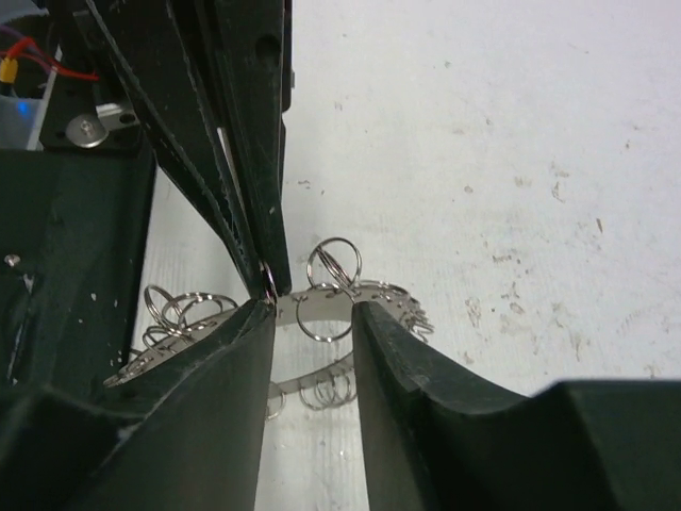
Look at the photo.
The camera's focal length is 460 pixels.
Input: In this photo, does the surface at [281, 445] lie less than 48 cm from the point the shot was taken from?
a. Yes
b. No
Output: a
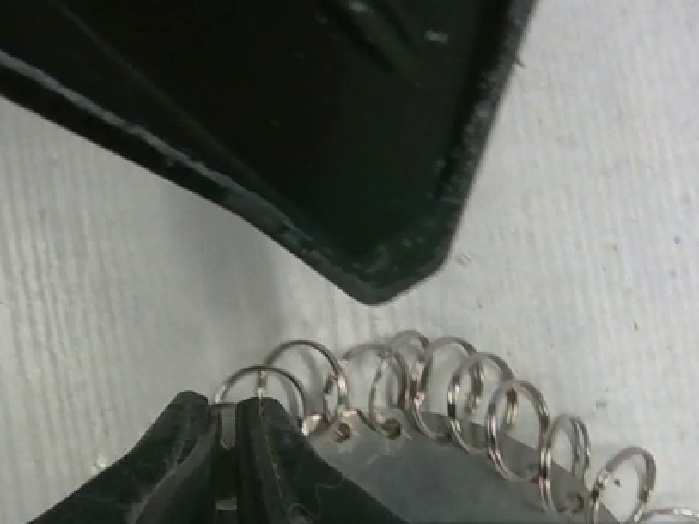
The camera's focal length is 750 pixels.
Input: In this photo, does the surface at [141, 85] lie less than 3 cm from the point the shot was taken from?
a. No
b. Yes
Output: a
